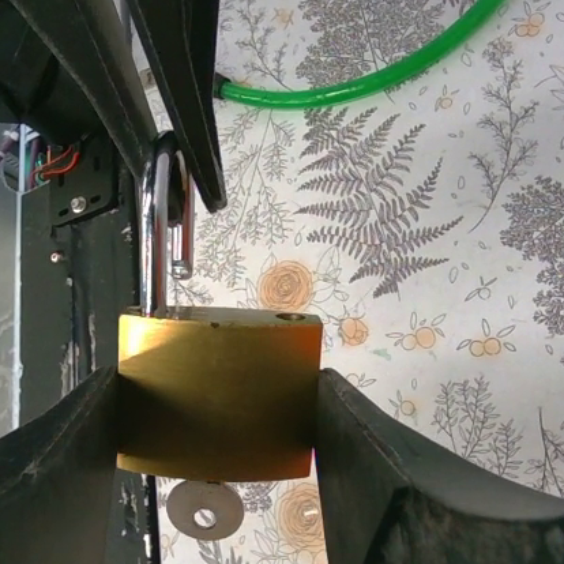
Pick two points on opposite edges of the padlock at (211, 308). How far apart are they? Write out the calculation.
True size ≈ 4.2 cm
Edges: (141, 303), (316, 317)
Apparent size = √((316 − 141)² + (317 − 303)²) = 176 px
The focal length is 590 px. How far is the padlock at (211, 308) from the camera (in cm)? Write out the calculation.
Depth = focal length × true size ÷ apparent size = 590 × 4.2 ÷ 176 = 14.1 cm
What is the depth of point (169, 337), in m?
0.134
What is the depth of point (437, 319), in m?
0.349
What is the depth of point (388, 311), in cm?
36.4
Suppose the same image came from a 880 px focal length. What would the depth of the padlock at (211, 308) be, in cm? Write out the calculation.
Depth = focal length × true size ÷ apparent size = 880 × 4.2 ÷ 176 = 21.0 cm
